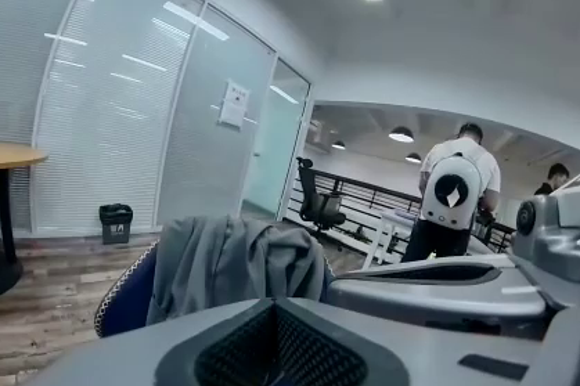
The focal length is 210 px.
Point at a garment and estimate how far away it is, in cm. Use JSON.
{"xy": [229, 260], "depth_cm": 31.8}
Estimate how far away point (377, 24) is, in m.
2.436
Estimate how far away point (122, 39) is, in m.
1.206
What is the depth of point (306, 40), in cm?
268.3
